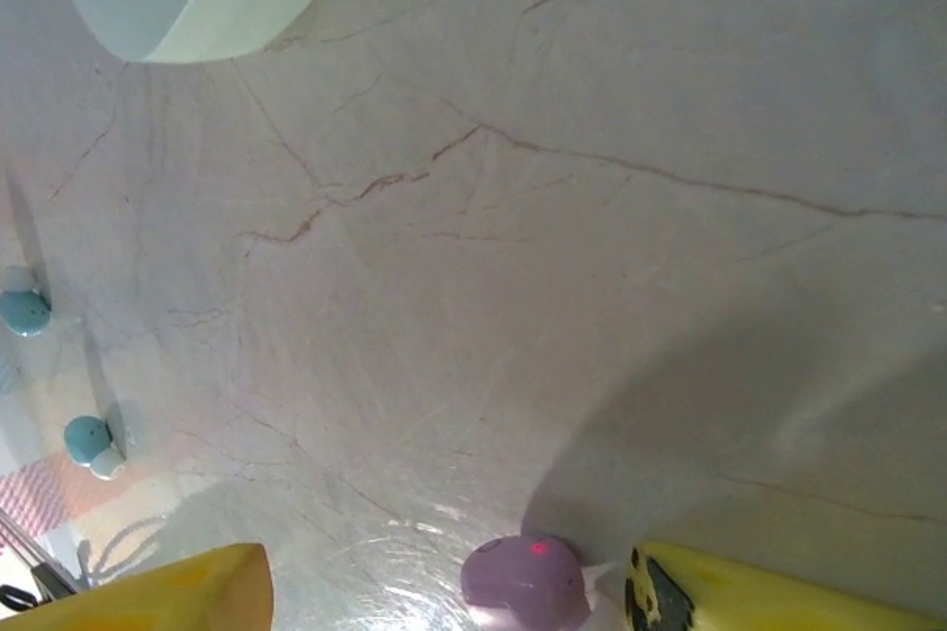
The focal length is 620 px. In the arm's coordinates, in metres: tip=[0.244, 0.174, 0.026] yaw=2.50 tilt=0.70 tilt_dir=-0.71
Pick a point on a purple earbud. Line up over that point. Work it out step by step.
Purple earbud: at (525, 584)
Where the gripper would land: (489, 538)
Offset right in the image: about 0.009 m
Offset up in the image: about -0.002 m
Image right, in the arm's axes = (cos(yaw), sin(yaw)) = (cos(2.50), sin(2.50)) = (-0.801, 0.598)
Image up, in the arm's axes = (-sin(yaw), cos(yaw)) = (-0.598, -0.801)
Move = offset right * image right + offset up * image up = 0.009 * (-0.801, 0.598) + (-0.002) * (-0.598, -0.801) = (-0.006, 0.007) m
Goal = tip + move = (0.244, 0.174) + (-0.006, 0.007) = (0.238, 0.181) m
Length of the move = sqrt((-0.006)^2 + 0.007^2) = 0.009 m
Lined up before moving (within 0.02 m)? 0.009 < 0.02, so yes
